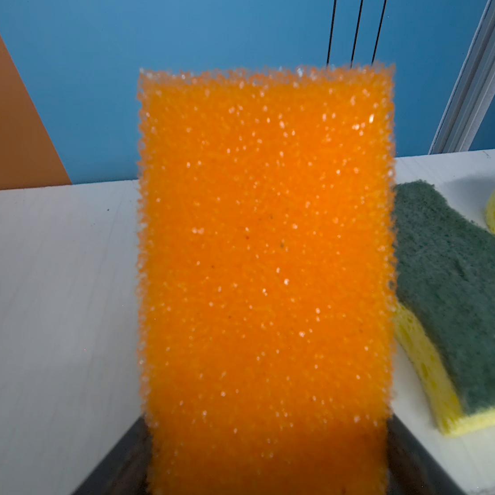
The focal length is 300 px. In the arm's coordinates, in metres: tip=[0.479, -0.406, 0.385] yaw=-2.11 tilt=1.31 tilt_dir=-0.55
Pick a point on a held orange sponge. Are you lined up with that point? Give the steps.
Held orange sponge: at (268, 261)
Spot straight below the gripper: (265, 418)
Gap right in the picture ≈ -0.001 m
Gap up in the picture ≈ 0.012 m
Picture right, in the arm's axes = (cos(yaw), sin(yaw)) = (cos(-2.11), sin(-2.11)) = (-0.513, -0.858)
Picture up, in the arm's axes = (-sin(yaw), cos(yaw)) = (0.858, -0.513)
Move = gap right × picture right + gap up × picture up = -0.001 × (-0.513, -0.858) + 0.012 × (0.858, -0.513) = (0.011, -0.005) m
New position = tip + move = (0.479, -0.406) + (0.011, -0.005) = (0.490, -0.411) m
Length of the move = √(0.011² + (-0.005)²) = 0.012 m
Lined up (within 0.02 m)? 0.012 < 0.02, so yes
